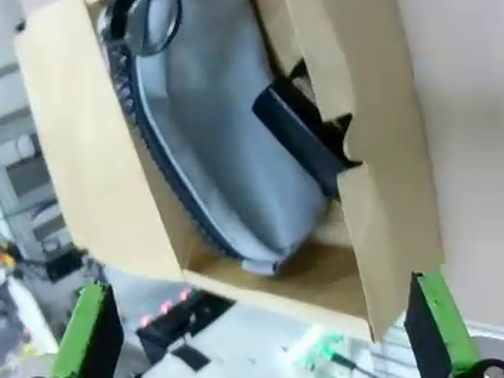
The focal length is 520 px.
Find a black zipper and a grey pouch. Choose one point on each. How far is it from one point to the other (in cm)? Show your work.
Black zipper: at (122, 64), depth ≈ 28.8 cm
Grey pouch: at (179, 32), depth ≈ 28.2 cm
Offset in the image plane ≈ 3.7 cm
Depth offset = 28.8 - 28.2 = 0.6 cm
Straight-line distance = sqrt(offset in the image plane^2 + depth offset^2) = sqrt(3.7^2 + 0.6^2) = 3.7 cm
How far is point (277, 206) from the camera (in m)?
0.344
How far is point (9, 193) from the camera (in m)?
1.878
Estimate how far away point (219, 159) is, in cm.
32.0
